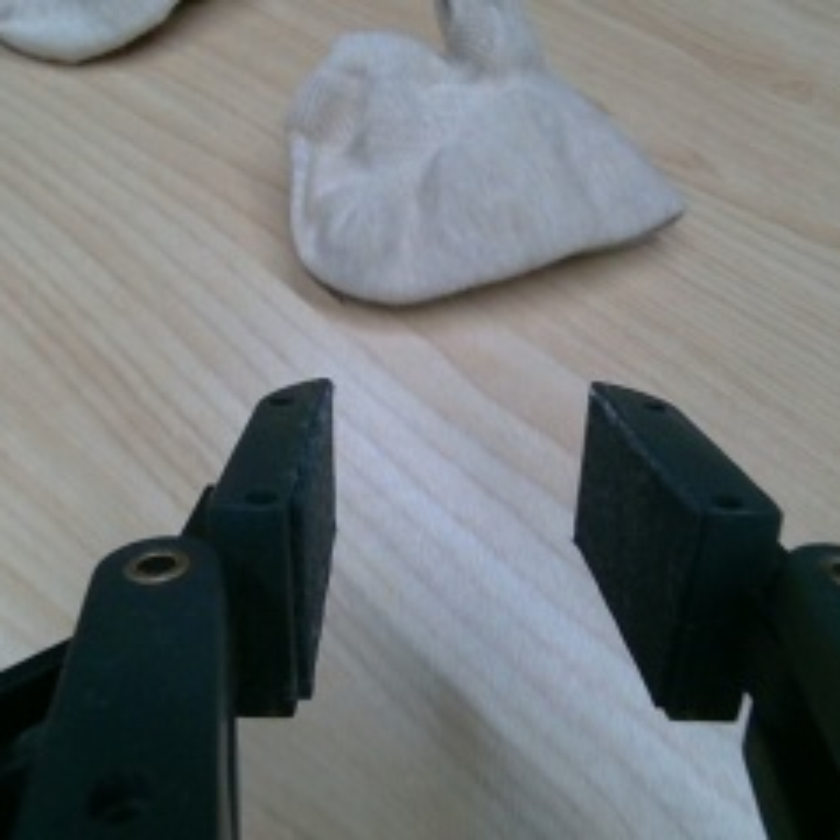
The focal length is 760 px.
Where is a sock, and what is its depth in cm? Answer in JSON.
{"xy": [467, 176], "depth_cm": 18.5}
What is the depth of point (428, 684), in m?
0.136
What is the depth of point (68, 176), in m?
0.204
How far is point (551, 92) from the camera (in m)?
0.198
